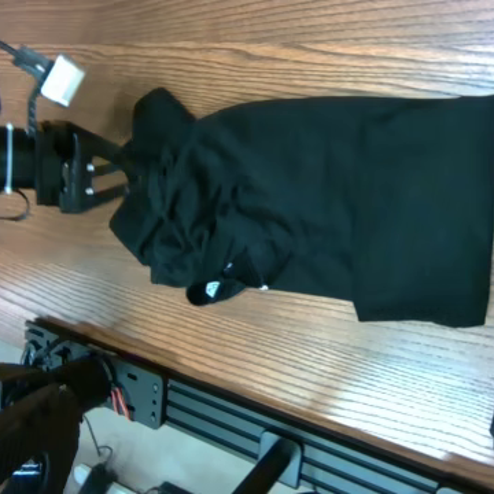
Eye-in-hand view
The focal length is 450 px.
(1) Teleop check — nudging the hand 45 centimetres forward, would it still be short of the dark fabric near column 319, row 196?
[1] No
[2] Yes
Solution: [1]
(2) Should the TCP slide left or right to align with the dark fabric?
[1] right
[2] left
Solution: [1]
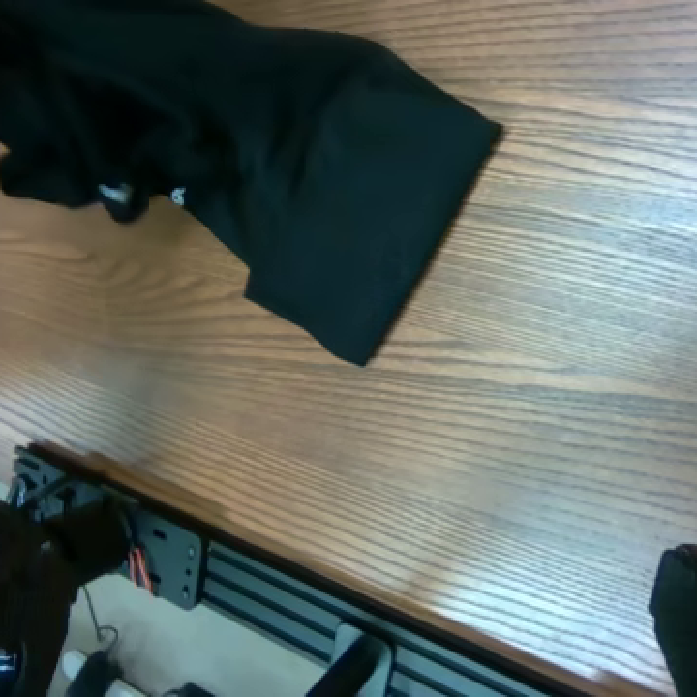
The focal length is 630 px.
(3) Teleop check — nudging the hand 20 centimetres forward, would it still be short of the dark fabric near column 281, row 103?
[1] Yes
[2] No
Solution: [1]
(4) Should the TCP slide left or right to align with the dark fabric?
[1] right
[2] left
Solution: [2]
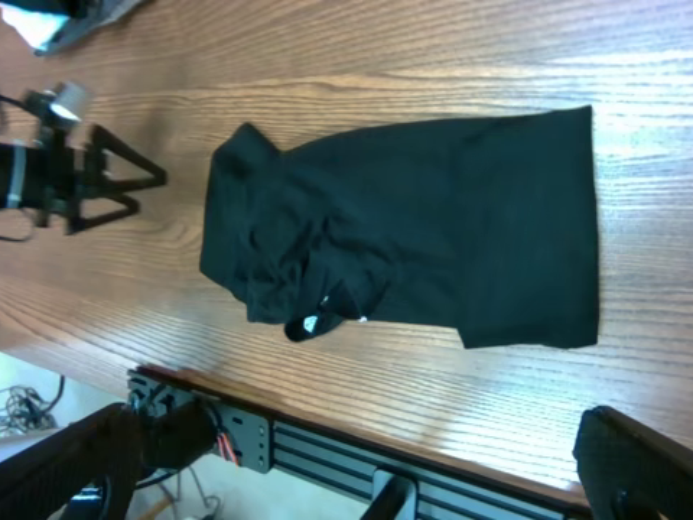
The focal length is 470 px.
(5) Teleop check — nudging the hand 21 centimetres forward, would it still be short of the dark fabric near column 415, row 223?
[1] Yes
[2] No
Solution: [1]
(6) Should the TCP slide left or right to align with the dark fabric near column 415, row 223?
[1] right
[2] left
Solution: [1]
